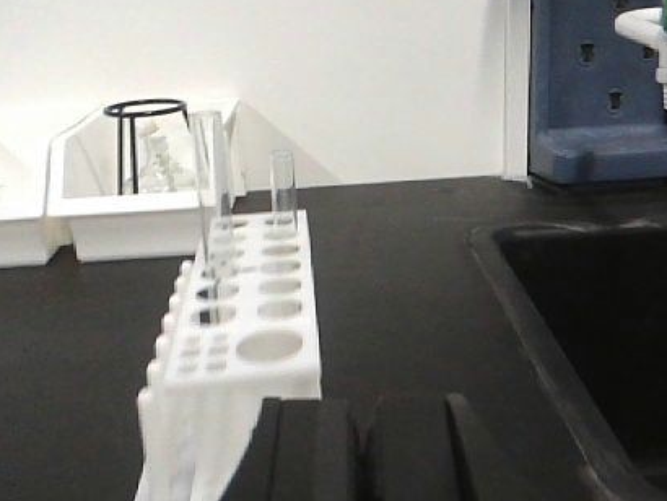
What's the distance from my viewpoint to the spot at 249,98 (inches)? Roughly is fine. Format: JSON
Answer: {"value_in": 37}
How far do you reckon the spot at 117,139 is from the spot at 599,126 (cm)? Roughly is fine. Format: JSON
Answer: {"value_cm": 53}
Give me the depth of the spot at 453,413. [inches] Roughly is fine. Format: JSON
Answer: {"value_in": 4}
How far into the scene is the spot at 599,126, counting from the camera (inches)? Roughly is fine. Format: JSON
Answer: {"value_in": 36}
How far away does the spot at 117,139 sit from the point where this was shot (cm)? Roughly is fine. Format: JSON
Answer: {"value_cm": 83}
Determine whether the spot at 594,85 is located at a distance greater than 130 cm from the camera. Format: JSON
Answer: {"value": false}
